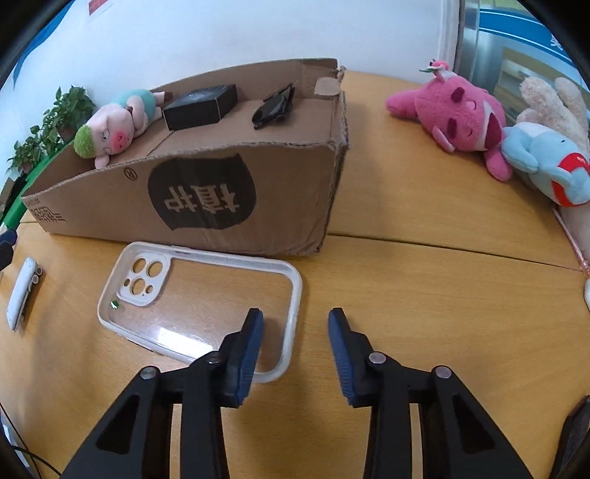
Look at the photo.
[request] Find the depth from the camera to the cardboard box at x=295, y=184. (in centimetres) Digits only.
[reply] 9.5
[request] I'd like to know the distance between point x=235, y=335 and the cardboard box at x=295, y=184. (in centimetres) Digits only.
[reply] 7.1
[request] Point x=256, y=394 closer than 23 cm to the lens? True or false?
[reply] True.
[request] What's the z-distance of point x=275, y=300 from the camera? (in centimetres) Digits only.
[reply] 13.5
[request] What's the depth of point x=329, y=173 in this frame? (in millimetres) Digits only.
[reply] 90
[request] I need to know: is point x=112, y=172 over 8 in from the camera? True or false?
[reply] False.
